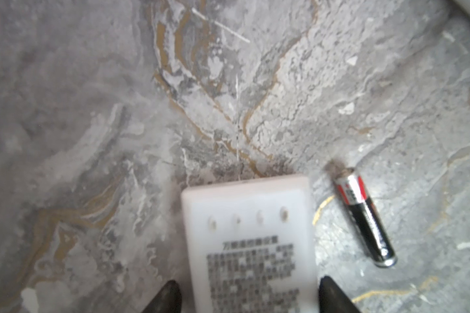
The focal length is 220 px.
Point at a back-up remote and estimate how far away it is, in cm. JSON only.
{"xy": [247, 227], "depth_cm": 8.1}
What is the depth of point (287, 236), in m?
0.08
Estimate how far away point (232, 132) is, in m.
0.10
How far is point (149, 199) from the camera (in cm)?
9.5
